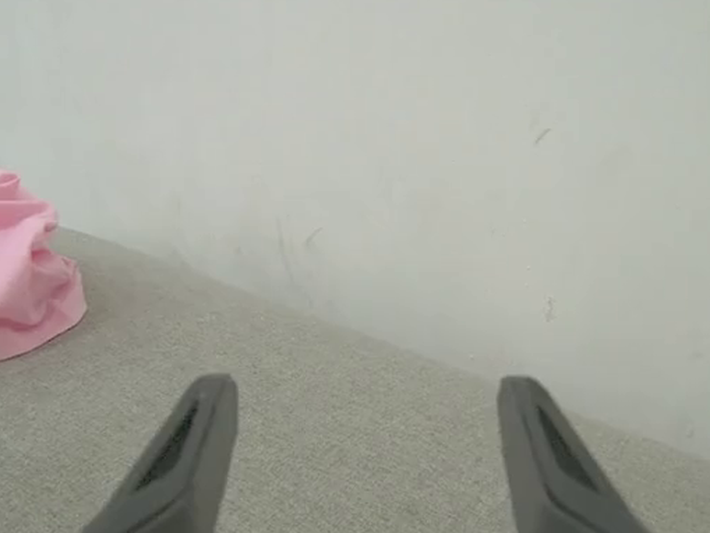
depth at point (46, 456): 12.3 inches
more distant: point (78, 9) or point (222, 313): Point (78, 9)
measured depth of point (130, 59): 26.9 inches
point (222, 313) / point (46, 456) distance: 6.8 inches
